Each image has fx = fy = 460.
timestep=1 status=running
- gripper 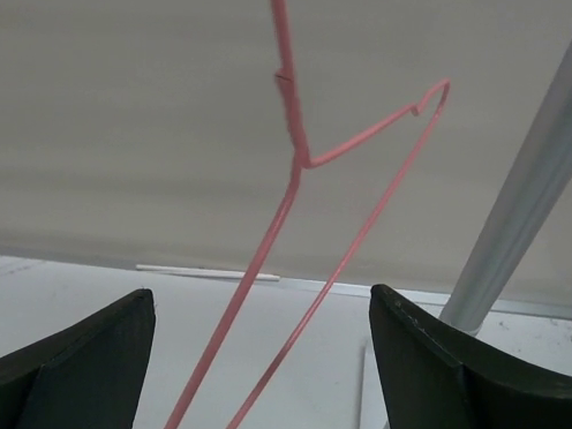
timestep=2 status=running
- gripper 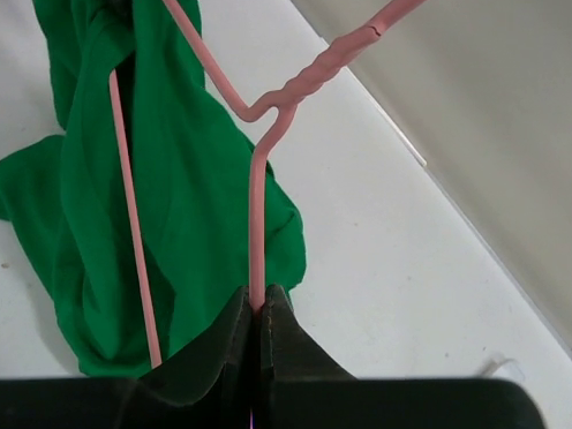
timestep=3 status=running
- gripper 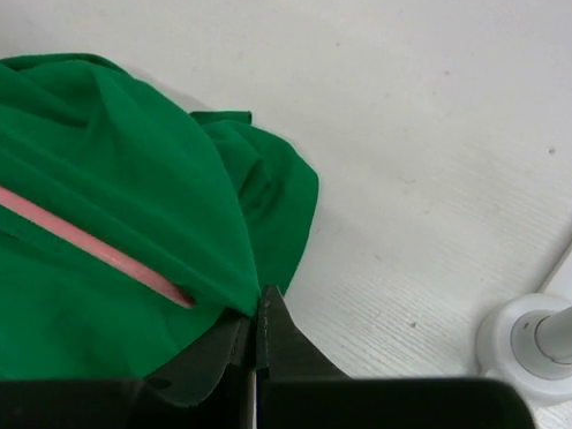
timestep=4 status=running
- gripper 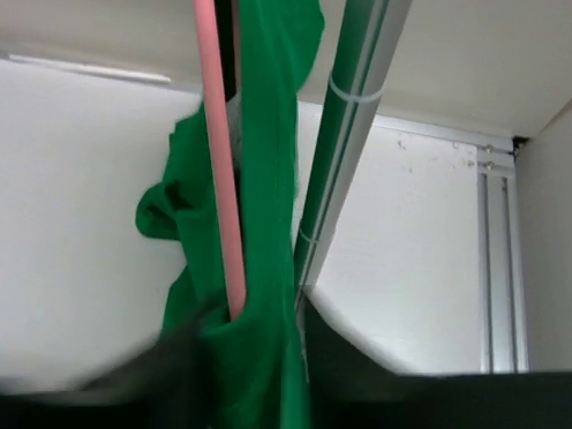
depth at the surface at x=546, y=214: 616 millimeters
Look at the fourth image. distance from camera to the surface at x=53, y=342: 482 millimeters
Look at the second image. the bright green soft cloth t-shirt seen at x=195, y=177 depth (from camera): 279 millimeters
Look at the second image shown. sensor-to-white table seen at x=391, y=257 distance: 529 millimeters
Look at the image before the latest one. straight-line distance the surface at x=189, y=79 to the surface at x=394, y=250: 204 millimeters
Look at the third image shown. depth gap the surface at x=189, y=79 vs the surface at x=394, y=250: 67 millimeters
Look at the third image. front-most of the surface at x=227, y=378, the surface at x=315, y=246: the surface at x=227, y=378
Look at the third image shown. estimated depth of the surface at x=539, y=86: 327 millimeters
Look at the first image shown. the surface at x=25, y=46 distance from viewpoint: 509 millimeters
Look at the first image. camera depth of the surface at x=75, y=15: 477 millimeters
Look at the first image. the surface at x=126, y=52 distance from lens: 502 millimeters
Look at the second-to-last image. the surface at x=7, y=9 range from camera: 409 millimeters
